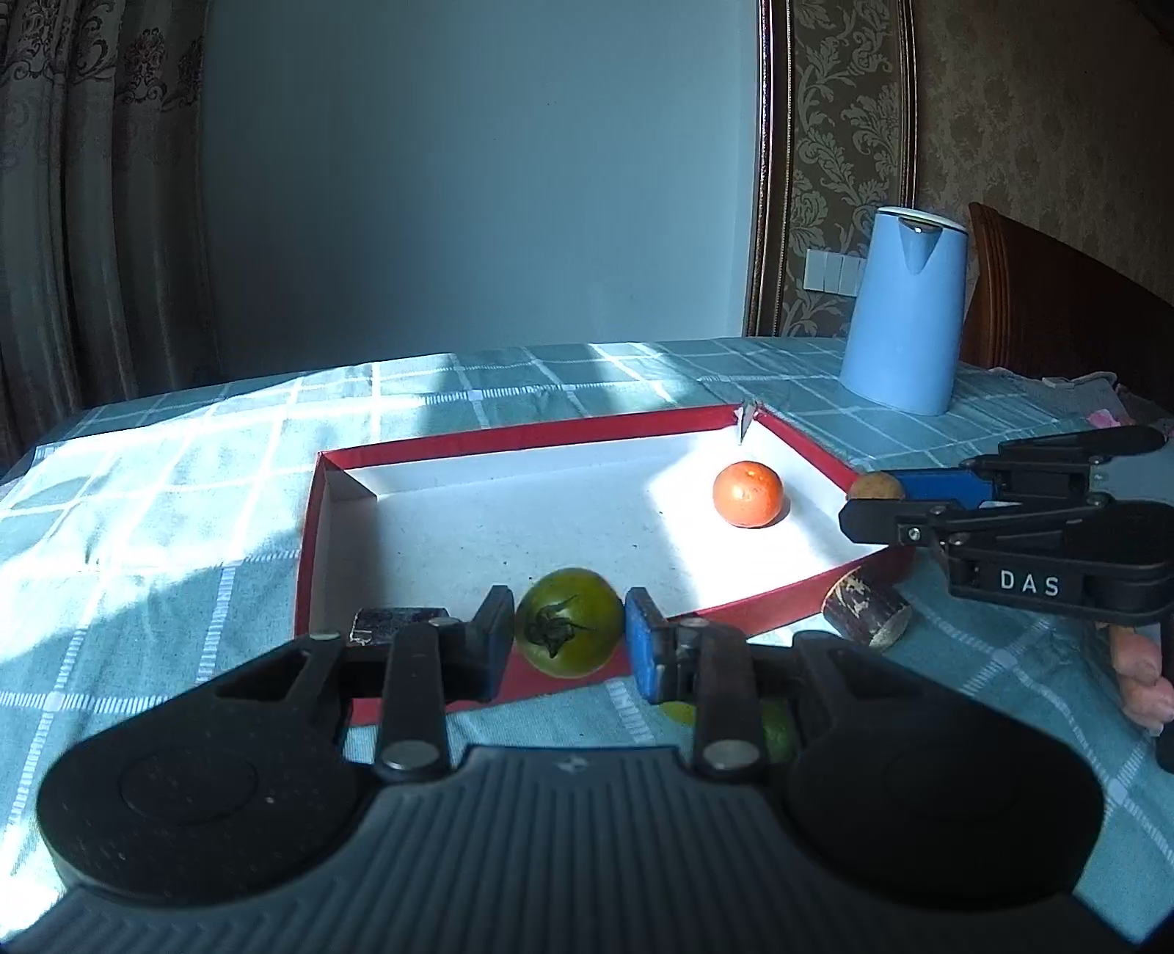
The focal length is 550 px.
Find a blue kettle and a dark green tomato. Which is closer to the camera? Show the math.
Blue kettle: at (907, 316), depth ≈ 51.1 cm
Dark green tomato: at (569, 624), depth ≈ 14.1 cm
Compare the depths: 14.1 < 51.1
Closer to the camera: dark green tomato
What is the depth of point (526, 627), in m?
0.14
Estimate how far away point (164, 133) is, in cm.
75.4
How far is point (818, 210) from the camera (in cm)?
97.2
